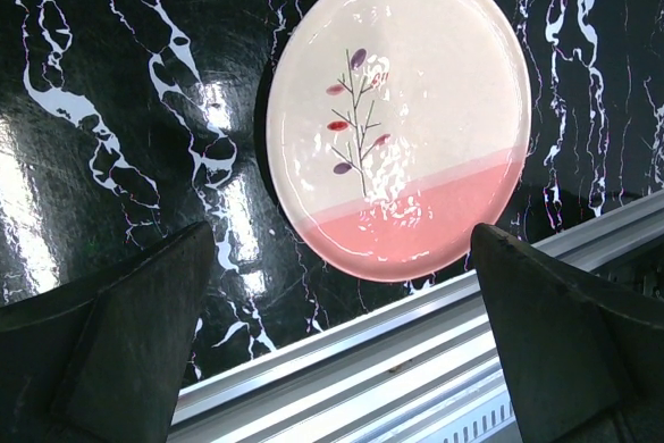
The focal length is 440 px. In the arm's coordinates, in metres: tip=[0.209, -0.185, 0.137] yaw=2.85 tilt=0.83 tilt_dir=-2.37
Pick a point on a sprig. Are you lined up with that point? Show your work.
Sprig: pixel (359, 126)
Spot straight below the gripper: (245, 173)
Error right in the picture ≈ 0.071 m
Error up in the picture ≈ 0.027 m
Picture right, in the arm's axes = (cos(yaw), sin(yaw)) = (cos(2.85), sin(2.85)) = (-0.958, 0.287)
Picture up, in the arm's axes = (-sin(yaw), cos(yaw)) = (-0.287, -0.958)
Move = error right × picture right + error up × picture up = 0.071 × (-0.958, 0.287) + 0.027 × (-0.287, -0.958) = (-0.076, -0.005) m
Target = tip + move = (0.209, -0.185) + (-0.076, -0.005) = (0.133, -0.190) m
Length of the move = √((-0.076)² + (-0.005)²) = 0.076 m
Lined up (within 0.02 m)? 0.076 ≥ 0.02, so no
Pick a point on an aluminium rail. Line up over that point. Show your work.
Aluminium rail: pixel (442, 342)
Spot straight below the gripper: (245, 173)
Error right in the picture ≈ 0.157 m
Error up in the picture ≈ -0.150 m
Picture right, in the arm's axes = (cos(yaw), sin(yaw)) = (cos(2.85), sin(2.85)) = (-0.958, 0.287)
Picture up, in the arm's axes = (-sin(yaw), cos(yaw)) = (-0.287, -0.958)
Move = error right × picture right + error up × picture up = 0.157 × (-0.958, 0.287) + (-0.150) × (-0.287, -0.958) = (-0.107, 0.189) m
Target = tip + move = (0.209, -0.185) + (-0.107, 0.189) = (0.102, 0.004) m
Length of the move = √((-0.107)² + 0.189²) = 0.217 m
Lined up before the move (within 0.02 m)? 0.217 ≥ 0.02, so no
